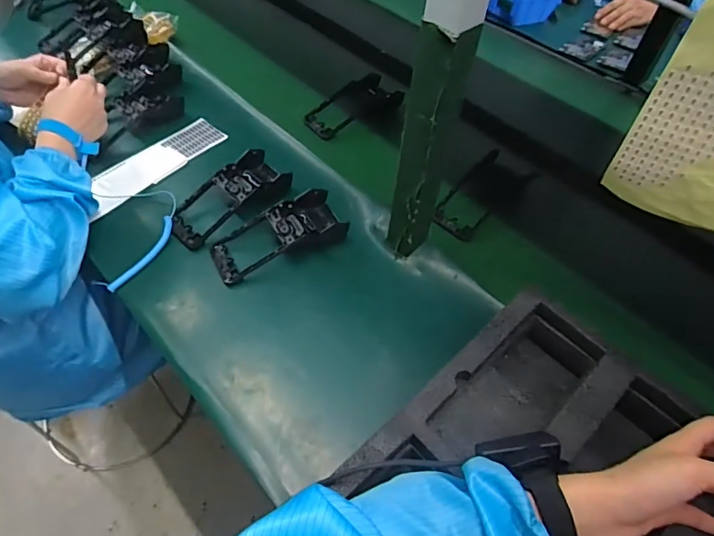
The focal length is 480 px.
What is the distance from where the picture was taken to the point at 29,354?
0.706 meters

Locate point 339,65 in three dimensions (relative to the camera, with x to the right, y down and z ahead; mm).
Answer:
(-45, -522, 1231)

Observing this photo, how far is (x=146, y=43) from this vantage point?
2.992ft

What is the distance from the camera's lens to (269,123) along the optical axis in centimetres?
80.2

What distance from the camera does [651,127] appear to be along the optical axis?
0.368 m

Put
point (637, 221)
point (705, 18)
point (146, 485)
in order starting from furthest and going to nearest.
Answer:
point (146, 485)
point (637, 221)
point (705, 18)

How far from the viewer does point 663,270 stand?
2.724 feet

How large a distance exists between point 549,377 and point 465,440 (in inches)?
5.92

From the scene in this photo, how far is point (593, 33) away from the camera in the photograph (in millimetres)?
1161

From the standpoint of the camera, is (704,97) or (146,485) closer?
(704,97)

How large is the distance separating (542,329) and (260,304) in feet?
1.138

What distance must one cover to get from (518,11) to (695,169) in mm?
943

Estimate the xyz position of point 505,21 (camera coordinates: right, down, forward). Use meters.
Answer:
(0.365, -0.606, 1.175)

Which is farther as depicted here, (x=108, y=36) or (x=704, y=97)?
(x=108, y=36)

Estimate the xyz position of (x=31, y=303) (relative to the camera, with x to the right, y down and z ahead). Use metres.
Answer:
(-0.397, 0.043, 0.582)

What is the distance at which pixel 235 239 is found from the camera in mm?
659

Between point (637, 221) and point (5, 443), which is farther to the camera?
point (5, 443)

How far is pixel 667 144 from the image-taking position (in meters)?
0.370

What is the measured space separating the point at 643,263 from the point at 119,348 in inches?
37.29

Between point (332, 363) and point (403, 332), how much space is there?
96 millimetres

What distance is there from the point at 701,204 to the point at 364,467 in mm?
361

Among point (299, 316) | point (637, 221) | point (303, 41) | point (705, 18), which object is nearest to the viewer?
point (705, 18)

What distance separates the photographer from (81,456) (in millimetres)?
1133
